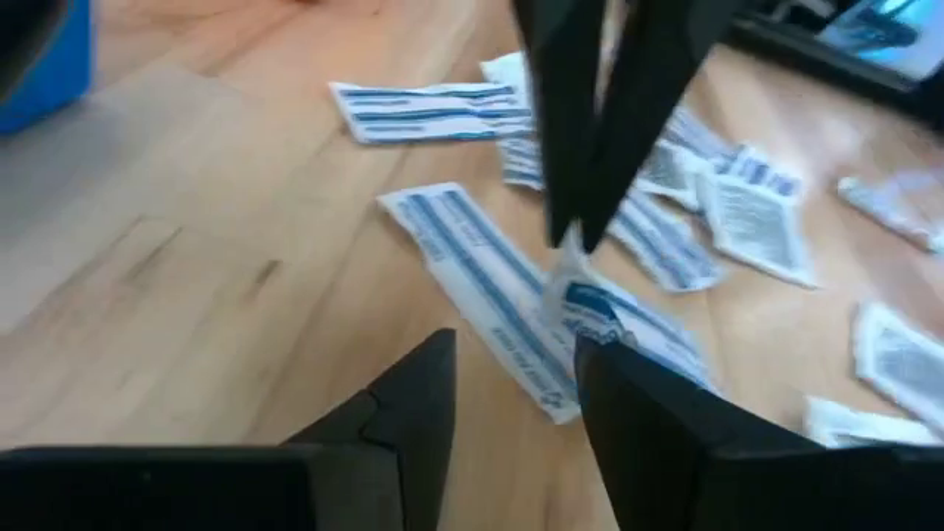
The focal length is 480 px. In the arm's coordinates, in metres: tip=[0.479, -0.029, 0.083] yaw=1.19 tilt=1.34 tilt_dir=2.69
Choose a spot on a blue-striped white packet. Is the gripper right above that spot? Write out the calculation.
Blue-striped white packet: pixel (457, 111)
Where the gripper would land: (496, 402)
Offset right in the image ≈ -0.022 m
Offset up in the image ≈ 0.129 m
Image right, in the arm's axes = (cos(yaw), sin(yaw)) = (cos(1.19), sin(1.19)) = (0.372, 0.928)
Image up, in the arm's axes = (-sin(yaw), cos(yaw)) = (-0.928, 0.372)
Move = offset right * image right + offset up * image up = -0.022 * (0.372, 0.928) + 0.129 * (-0.928, 0.372) = (-0.128, 0.028) m
New position = tip + move = (0.479, -0.029) + (-0.128, 0.028) = (0.351, -0.001) m
Distance to move = sqrt((-0.128)^2 + 0.028^2) = 0.131 m
Lined up (within 0.02 m)? 0.131 >= 0.02, so no
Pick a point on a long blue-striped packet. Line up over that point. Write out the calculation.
Long blue-striped packet: pixel (493, 282)
Where the gripper would land: (496, 402)
Offset right in the image ≈ -0.002 m
Offset up in the image ≈ 0.039 m
Image right, in the arm's axes = (cos(yaw), sin(yaw)) = (cos(1.19), sin(1.19)) = (0.372, 0.928)
Image up, in the arm's axes = (-sin(yaw), cos(yaw)) = (-0.928, 0.372)
Move = offset right * image right + offset up * image up = -0.002 * (0.372, 0.928) + 0.039 * (-0.928, 0.372) = (-0.037, 0.013) m
New position = tip + move = (0.479, -0.029) + (-0.037, 0.013) = (0.442, -0.016) m
Distance to move = sqrt((-0.037)^2 + 0.013^2) = 0.039 m
Lined up already (within 0.02 m)? 0.039 >= 0.02, so no
